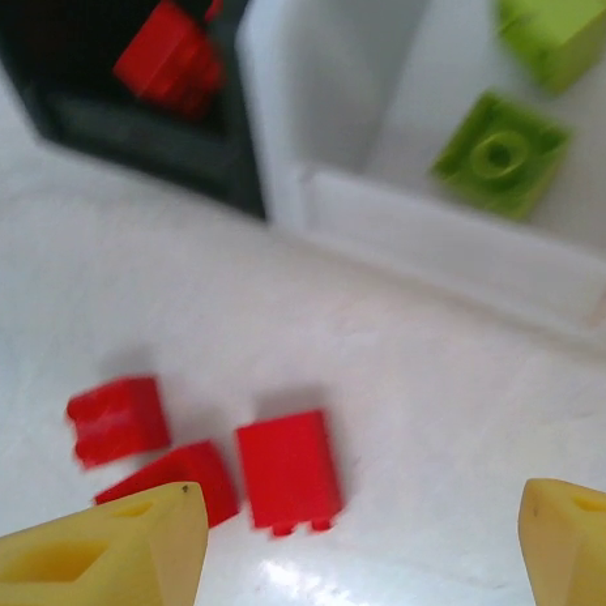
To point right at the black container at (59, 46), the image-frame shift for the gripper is up.
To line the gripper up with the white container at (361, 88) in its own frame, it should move 1 millimetre right and 65 millimetres up.
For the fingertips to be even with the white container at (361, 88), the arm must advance 119 millimetres.
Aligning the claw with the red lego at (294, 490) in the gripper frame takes 23 millimetres left and 64 millimetres down.
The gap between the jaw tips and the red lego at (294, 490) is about 97 millimetres.
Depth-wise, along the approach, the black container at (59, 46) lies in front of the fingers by 155 millimetres.
